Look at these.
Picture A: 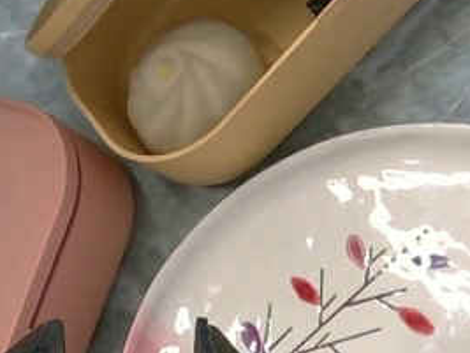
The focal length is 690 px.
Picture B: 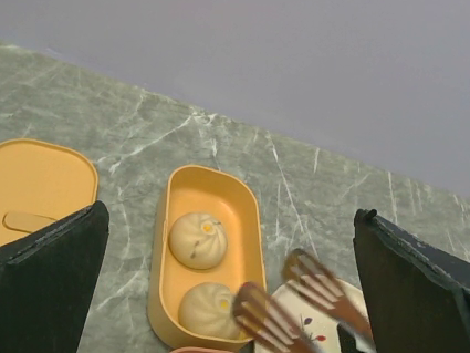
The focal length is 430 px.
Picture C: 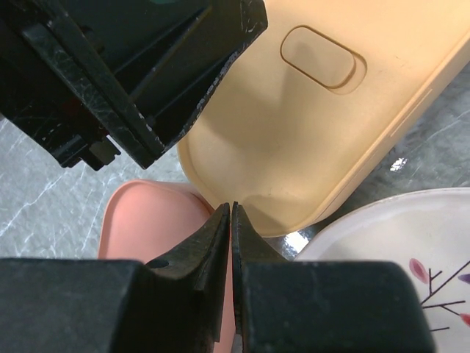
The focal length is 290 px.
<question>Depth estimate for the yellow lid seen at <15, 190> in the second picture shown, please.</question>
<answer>0.398 m.</answer>
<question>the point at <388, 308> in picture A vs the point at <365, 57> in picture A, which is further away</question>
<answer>The point at <365, 57> in picture A.</answer>
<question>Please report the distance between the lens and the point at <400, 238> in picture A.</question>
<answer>0.241 m.</answer>
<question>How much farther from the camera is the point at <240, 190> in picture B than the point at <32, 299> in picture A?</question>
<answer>0.233 m.</answer>
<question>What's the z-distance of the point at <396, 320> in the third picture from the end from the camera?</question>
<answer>0.233 m.</answer>
